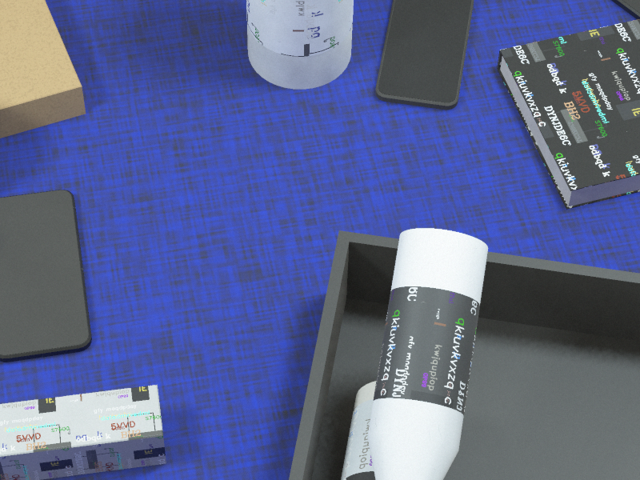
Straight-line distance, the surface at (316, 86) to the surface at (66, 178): 0.22 m.
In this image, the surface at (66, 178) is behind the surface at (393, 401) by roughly 0.27 m.
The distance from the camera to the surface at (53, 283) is 1.30 m.
